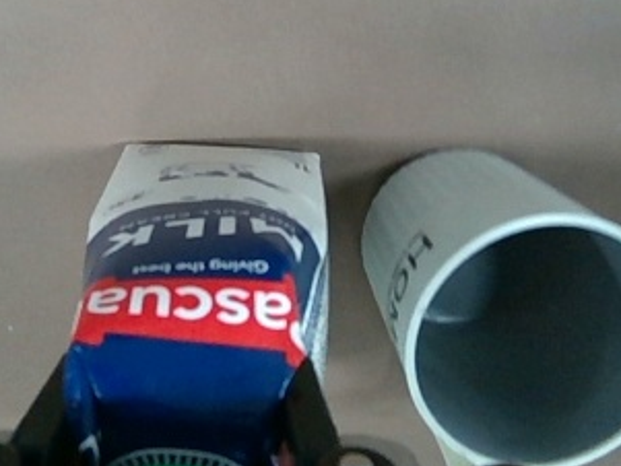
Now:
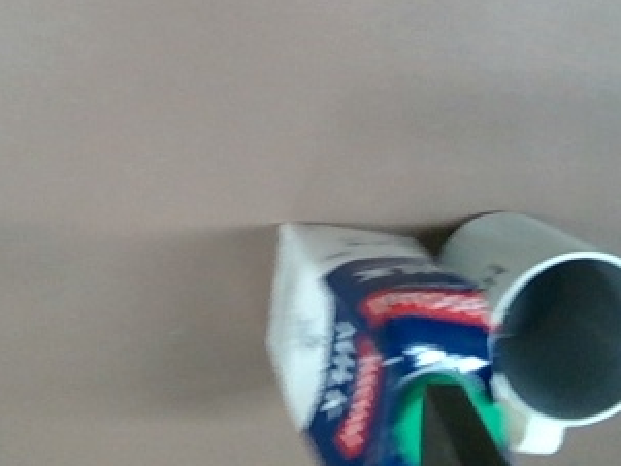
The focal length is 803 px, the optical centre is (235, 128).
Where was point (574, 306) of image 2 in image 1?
[550, 285]
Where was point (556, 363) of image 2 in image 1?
[527, 366]
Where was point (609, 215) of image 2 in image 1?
[610, 148]
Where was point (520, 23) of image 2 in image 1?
out of view
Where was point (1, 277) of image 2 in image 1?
out of view
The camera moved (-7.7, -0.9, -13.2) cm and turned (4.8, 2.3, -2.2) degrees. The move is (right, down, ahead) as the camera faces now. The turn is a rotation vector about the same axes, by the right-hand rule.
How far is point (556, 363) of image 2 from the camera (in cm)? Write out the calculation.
Match in image 1: (527, 366)
Lens distortion: small
With the camera's turn undone = (527, 366) rotated by (-4.8, -2.3, 2.2) degrees = (488, 448)
Disparity in y = 448 - 363 = 85 px
Pixels from centre = 448 - 128 = 320 px
Depth = (focal length · move down - pixels from centre · move ahead) / disparity = (803 · (-0.9) - 320 · (-13.2)) / 85 = (-722.7 - (-4224)) / 85 = 3501.3 / 85 = 41.2 cm
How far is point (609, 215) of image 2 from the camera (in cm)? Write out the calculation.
Match in image 1: (610, 148)
Lens distortion: small
With the camera's turn undone = (610, 148) rotated by (-4.8, -2.3, 2.2) degrees = (571, 228)
Disparity in x = 571 - 609 = -38 px
Pixels from centre = 571 - 235 = 336 px
Depth = (focal length · move right - pixels from centre · move ahead) / disparity = (803 · (-7.7) - 336 · (-13.2)) / (-38) = (-6183.1 - (-4435.2)) / (-38) = -1747.9 / (-38) = 46.0 cm
